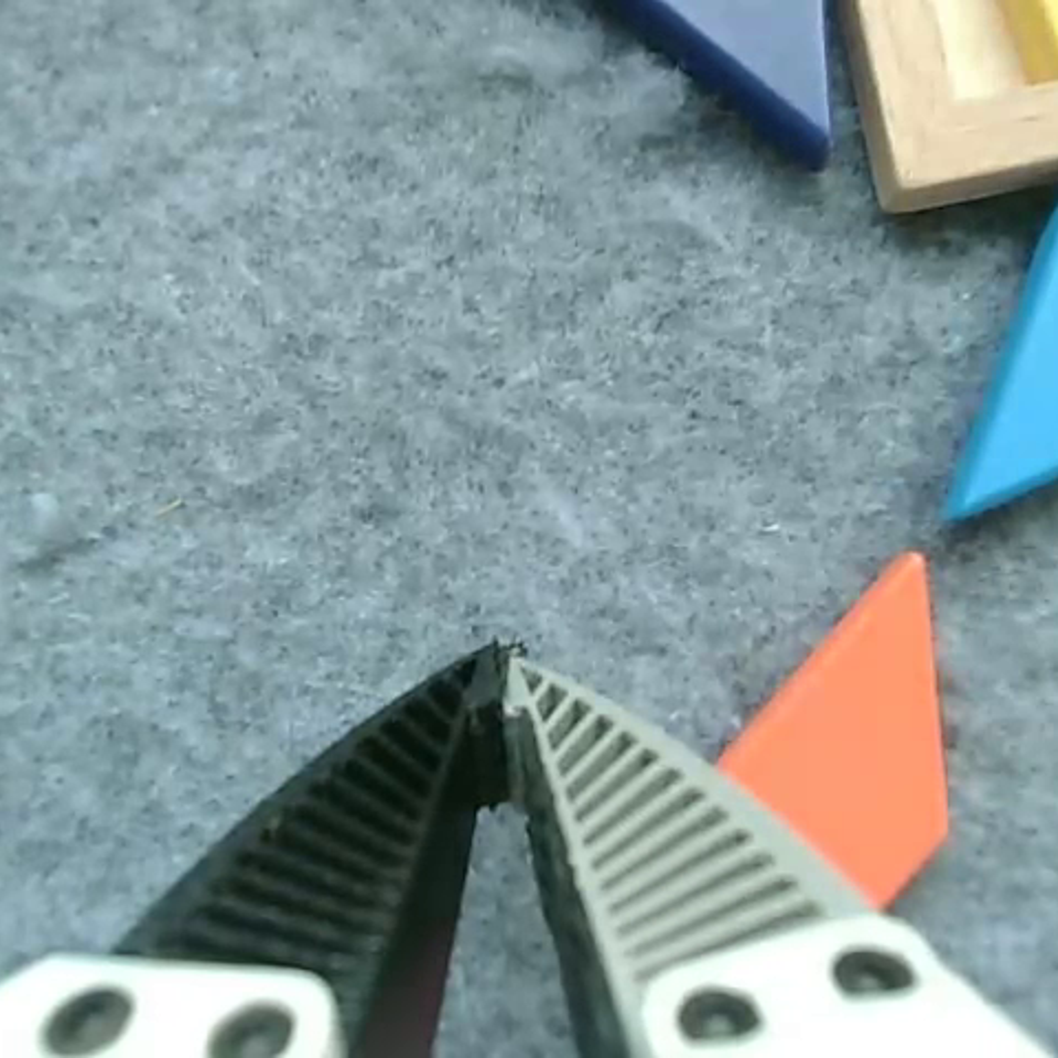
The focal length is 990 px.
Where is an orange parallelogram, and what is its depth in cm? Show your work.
Location: (860, 741)
Edge pixels: (811, 653), (946, 772)
Apparent size = sqrt((946 - 811)^2 + (772 - 653)^2) = 180 px
Physical size: about 2.1 cm
Depth = focal length * physical size / apparent size = 990 * 2.1 / 180 = 11.6 cm
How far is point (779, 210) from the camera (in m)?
0.134
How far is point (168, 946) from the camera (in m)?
0.079
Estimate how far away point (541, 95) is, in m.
0.137
